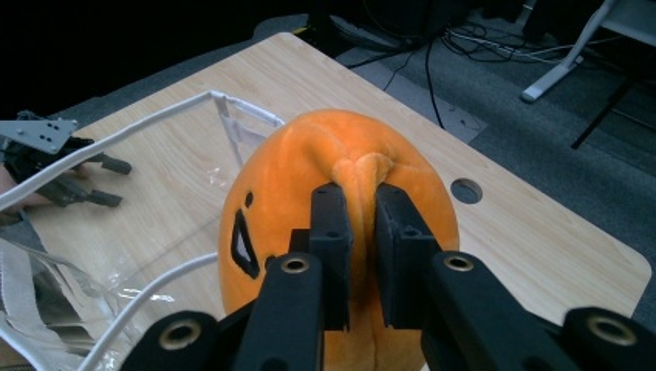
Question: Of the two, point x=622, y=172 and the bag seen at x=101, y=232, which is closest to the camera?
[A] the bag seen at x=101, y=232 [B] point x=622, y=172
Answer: A

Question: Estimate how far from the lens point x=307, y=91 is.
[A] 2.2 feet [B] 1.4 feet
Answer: A

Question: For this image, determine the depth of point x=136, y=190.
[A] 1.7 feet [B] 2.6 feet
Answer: A

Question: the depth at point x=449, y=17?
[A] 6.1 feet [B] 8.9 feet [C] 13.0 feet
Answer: A

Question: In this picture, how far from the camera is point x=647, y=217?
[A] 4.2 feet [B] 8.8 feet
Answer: A

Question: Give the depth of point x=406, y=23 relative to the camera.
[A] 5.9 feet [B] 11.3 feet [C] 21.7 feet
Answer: A

